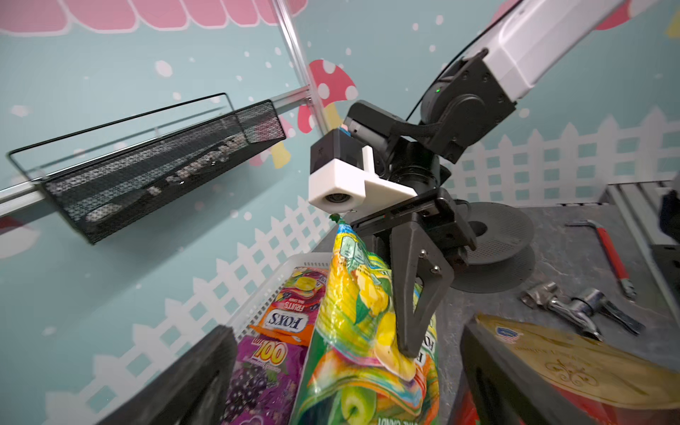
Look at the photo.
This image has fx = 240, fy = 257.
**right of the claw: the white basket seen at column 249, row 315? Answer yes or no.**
no

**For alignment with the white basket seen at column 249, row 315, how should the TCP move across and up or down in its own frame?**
18.1 cm to the left, 29.2 cm down

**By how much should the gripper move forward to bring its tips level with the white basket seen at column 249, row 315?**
25.6 cm

